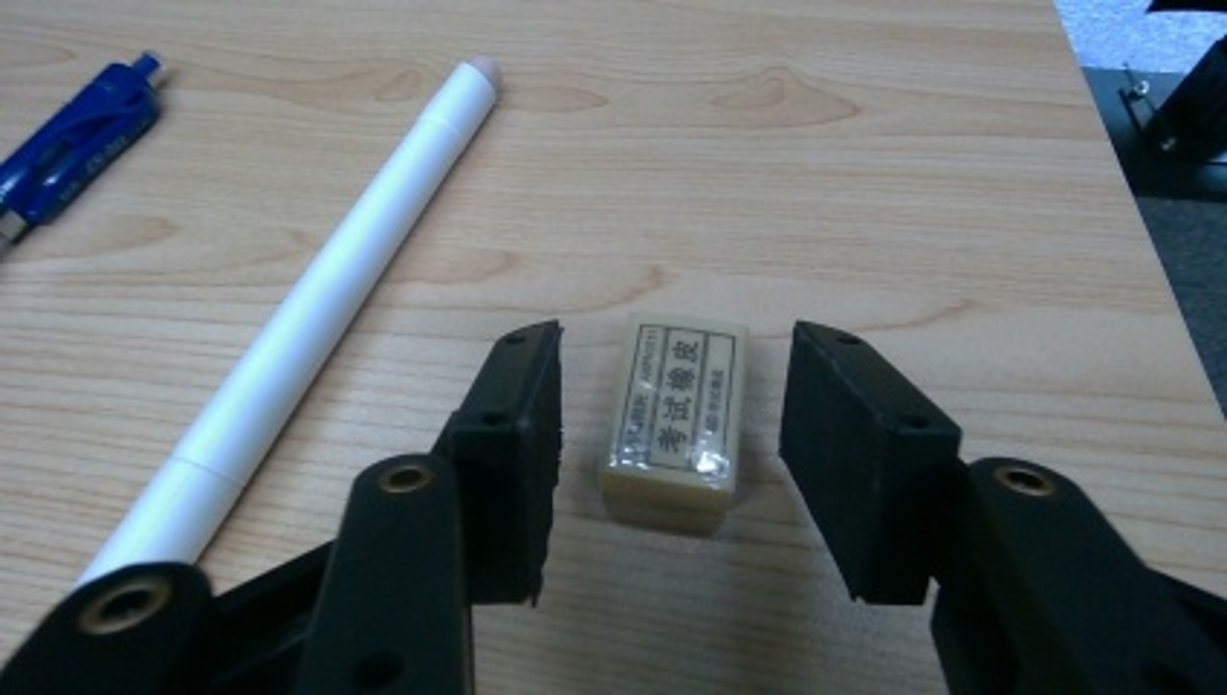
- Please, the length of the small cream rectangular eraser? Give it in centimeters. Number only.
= 3.4
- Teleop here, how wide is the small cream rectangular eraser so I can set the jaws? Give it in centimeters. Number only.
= 2.1
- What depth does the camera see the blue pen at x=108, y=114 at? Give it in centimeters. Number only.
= 16.1
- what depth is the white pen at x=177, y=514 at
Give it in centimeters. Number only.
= 10.2
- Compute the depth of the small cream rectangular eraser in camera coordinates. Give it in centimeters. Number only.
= 10.2
